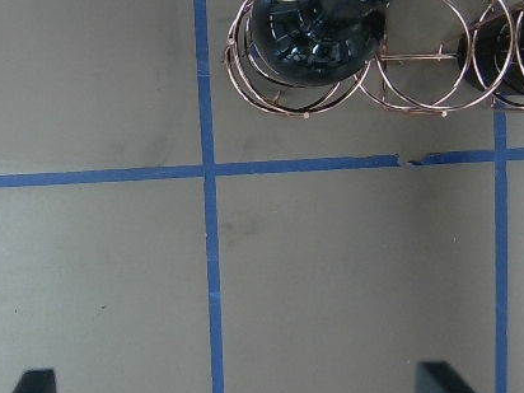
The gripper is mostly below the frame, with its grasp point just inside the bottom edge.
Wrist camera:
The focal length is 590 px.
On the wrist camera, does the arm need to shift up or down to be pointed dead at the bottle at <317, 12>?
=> up
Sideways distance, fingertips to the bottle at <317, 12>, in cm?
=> right by 4.8 centimeters
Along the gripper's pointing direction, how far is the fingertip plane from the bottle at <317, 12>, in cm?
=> roughly 12.5 centimeters
